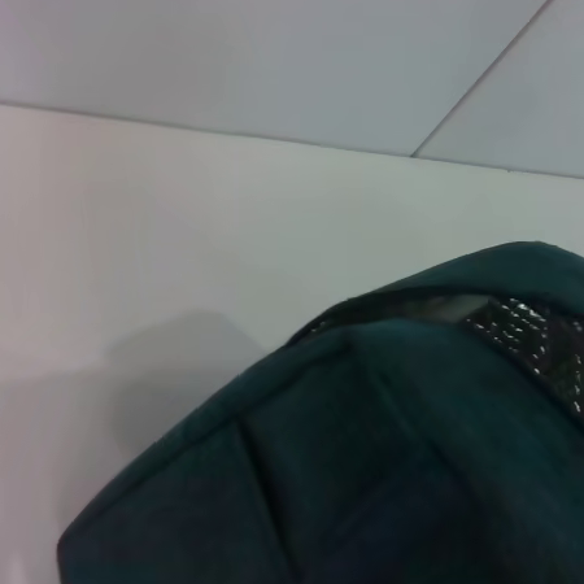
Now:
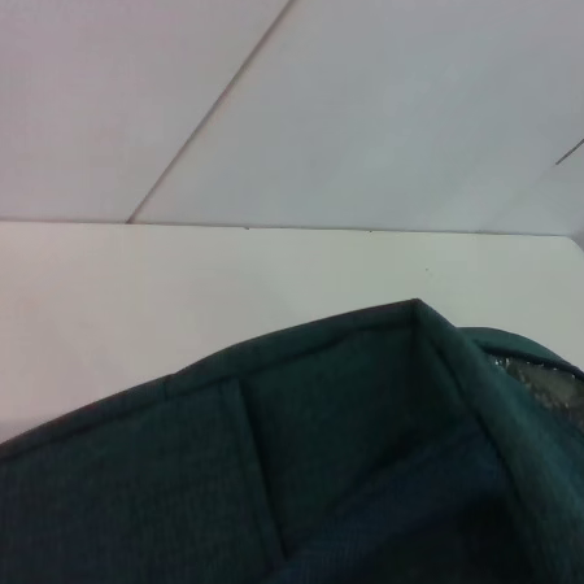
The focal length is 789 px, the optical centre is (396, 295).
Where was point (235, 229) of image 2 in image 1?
[498, 170]
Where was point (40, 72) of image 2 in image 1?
[376, 8]
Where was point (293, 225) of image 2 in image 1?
[550, 171]
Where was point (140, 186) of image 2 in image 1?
[429, 122]
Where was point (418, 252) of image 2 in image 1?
out of view
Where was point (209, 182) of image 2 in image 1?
[487, 122]
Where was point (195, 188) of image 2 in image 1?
[473, 127]
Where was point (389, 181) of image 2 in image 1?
out of view
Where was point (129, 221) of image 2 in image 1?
[412, 155]
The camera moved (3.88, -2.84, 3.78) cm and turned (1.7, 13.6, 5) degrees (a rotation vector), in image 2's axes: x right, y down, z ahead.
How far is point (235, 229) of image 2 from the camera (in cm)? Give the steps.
Match in image 1: (498, 170)
Lens distortion: small
With the camera's turn undone = (498, 170) rotated by (-1.7, -13.6, -5) degrees = (300, 194)
Shift in x = 300 - 235 = 65 px
Pixels from centre = 300 - 396 = -96 px
Depth = (focal length · move right - pixels from centre · move ahead) / shift = (789 · 3.88 - (-96) · 3.78) / 65 = (3061.32 - (-362.88)) / 65 = 3424.2 / 65 = 52.7 cm
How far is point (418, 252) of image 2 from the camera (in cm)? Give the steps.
Match in image 1: out of view, so can't triangulate
Depth ≈ 67.4 cm
